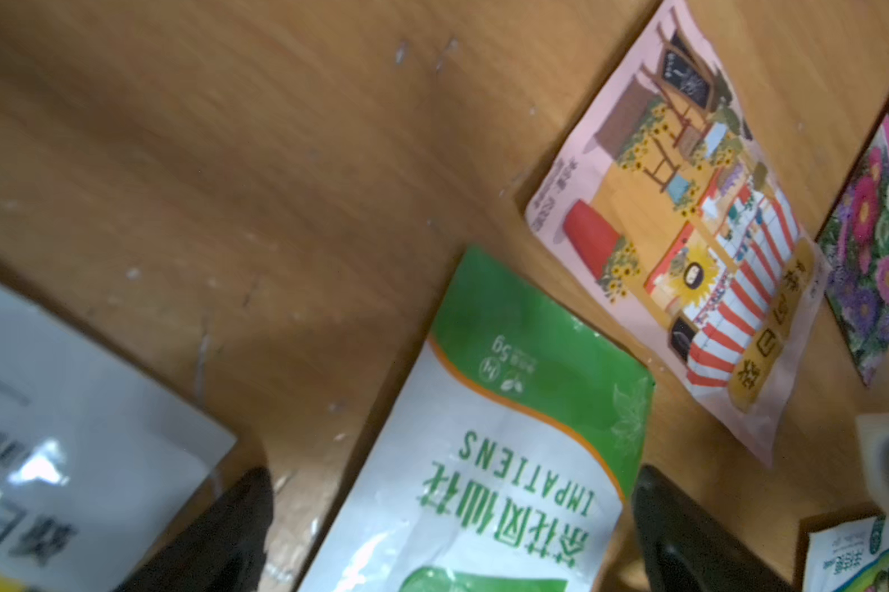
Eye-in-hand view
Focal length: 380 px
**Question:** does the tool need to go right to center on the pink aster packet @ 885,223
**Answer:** Yes.

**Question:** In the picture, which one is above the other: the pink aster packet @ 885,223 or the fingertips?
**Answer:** The pink aster packet @ 885,223.

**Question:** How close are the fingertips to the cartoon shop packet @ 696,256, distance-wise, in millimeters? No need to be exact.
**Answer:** About 143 millimeters.

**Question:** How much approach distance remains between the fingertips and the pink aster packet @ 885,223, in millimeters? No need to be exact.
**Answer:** About 165 millimeters.

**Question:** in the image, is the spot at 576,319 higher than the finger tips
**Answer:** Yes.

